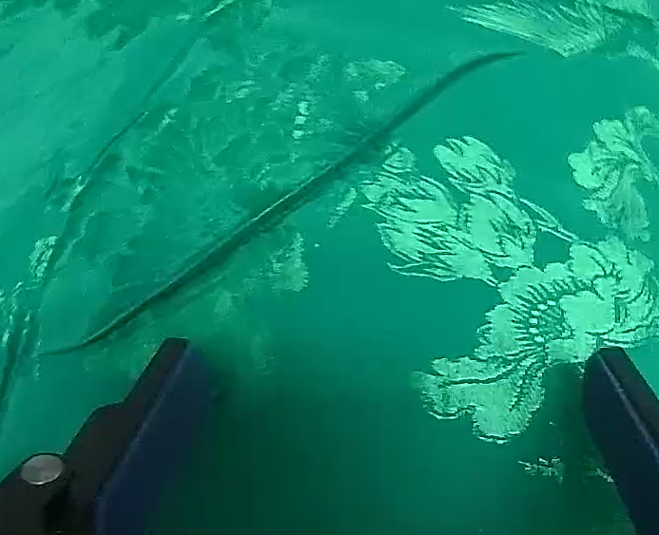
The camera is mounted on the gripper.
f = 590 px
| sensor-to-point (94, 81) distance | 17.7 cm |
| point (371, 162) depth (from camera) | 15.6 cm |
| sensor-to-point (47, 427) distance | 11.8 cm |
| camera-to-point (576, 330) distance | 12.9 cm |
| point (132, 112) camera depth | 16.9 cm |
| lens-to-point (327, 274) distance | 13.9 cm |
